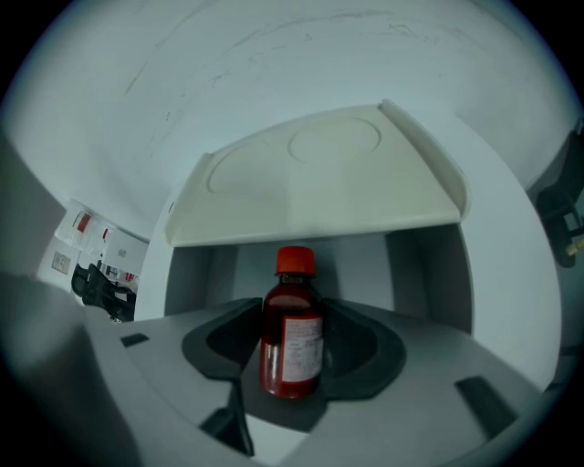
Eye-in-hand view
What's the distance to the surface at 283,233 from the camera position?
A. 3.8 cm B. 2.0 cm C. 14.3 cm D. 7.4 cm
D
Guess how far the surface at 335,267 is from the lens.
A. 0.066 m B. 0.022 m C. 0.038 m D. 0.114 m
D
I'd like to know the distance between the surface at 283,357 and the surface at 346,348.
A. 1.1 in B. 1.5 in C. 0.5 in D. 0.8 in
B
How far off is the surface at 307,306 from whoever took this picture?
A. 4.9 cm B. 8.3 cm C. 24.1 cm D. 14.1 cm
B
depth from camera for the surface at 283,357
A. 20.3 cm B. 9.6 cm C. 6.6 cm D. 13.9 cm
C
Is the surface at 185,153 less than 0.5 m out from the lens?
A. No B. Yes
B
